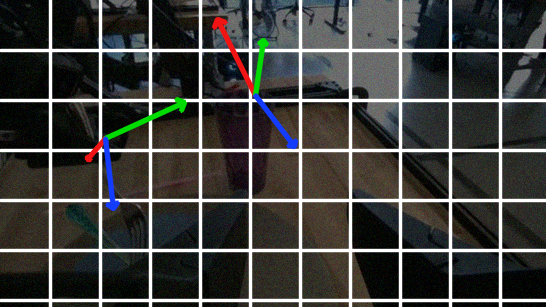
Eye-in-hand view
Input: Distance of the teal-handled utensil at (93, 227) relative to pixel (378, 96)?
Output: 2740 millimeters
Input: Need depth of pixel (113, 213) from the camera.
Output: 491 millimeters
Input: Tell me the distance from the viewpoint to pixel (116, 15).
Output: 1511 millimeters
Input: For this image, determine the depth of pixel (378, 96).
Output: 2783 millimeters
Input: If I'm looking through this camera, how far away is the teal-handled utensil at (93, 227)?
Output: 362 millimeters
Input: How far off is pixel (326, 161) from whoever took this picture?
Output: 608 millimeters
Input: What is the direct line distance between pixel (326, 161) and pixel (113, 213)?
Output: 377 millimeters
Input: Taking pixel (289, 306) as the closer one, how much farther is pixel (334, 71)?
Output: 2860 millimeters
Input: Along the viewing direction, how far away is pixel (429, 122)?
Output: 2409 millimeters
